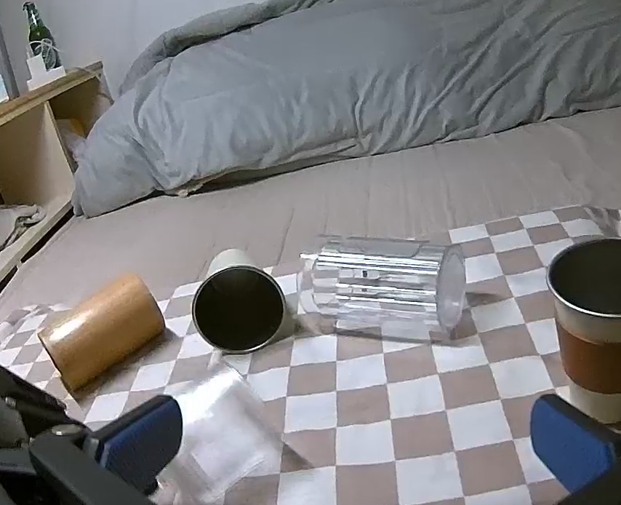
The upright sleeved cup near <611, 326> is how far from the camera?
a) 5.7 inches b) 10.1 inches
b
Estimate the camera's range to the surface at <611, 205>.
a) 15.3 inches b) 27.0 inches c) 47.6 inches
b
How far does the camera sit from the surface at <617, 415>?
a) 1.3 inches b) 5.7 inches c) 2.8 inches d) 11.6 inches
d
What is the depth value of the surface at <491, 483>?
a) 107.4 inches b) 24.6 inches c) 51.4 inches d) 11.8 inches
d
